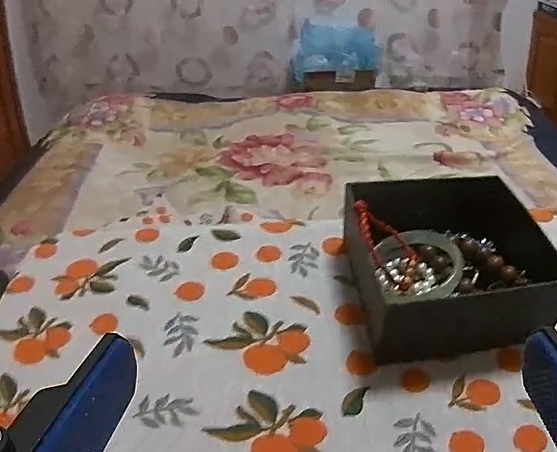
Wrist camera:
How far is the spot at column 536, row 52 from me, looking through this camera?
1.99 m or so.

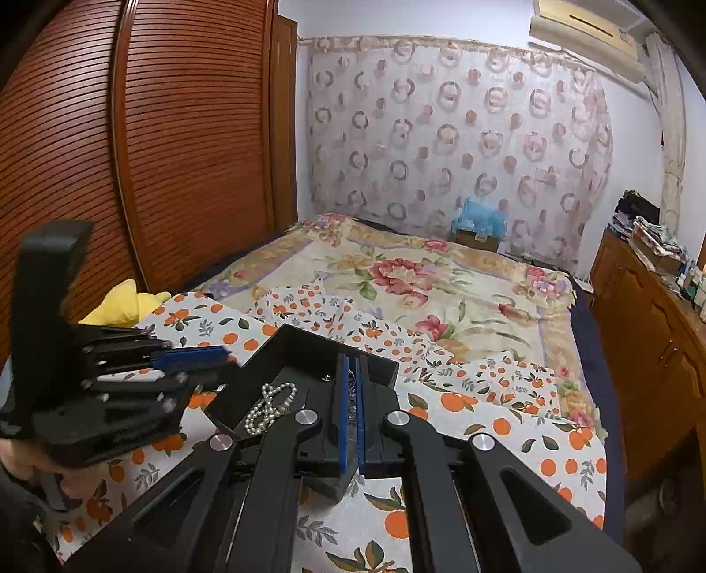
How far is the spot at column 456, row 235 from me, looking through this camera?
1.68 m or so.

